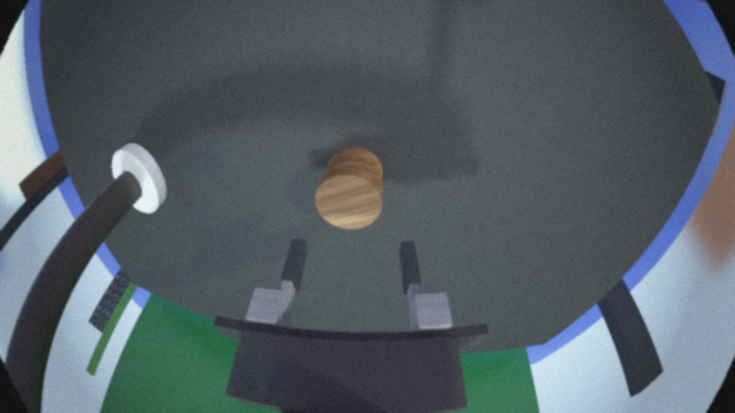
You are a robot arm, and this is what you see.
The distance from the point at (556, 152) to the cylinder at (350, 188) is 18.5 cm.
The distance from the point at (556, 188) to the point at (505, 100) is 11.3 cm.
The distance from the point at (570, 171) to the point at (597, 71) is 10.1 cm.
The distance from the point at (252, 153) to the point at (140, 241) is 32.9 cm.
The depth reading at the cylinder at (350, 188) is 15.9 cm.
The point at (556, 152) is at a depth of 17.3 cm.
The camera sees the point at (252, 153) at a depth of 19.4 cm.
